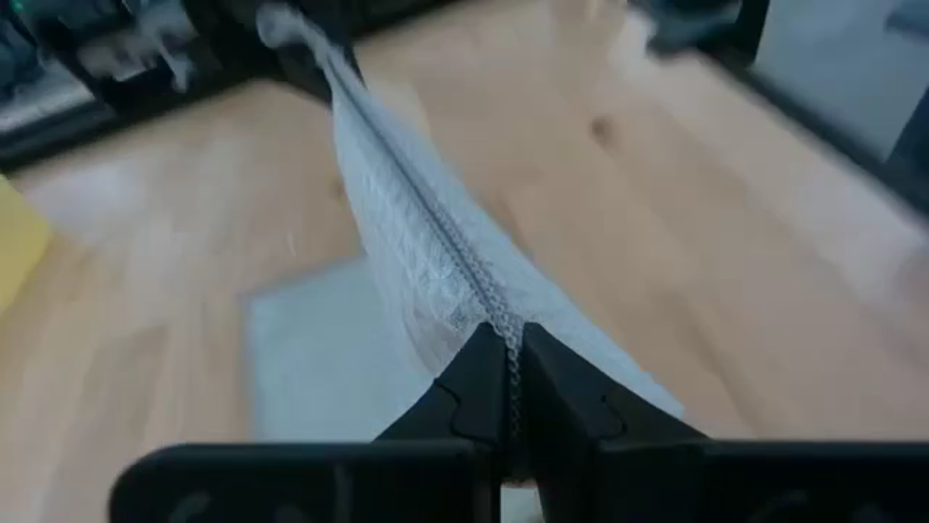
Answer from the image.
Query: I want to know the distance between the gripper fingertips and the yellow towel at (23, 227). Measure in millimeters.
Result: 423
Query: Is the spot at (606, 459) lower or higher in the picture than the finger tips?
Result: lower
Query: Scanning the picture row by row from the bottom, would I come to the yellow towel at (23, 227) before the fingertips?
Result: no
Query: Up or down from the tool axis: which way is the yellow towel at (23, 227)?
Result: down
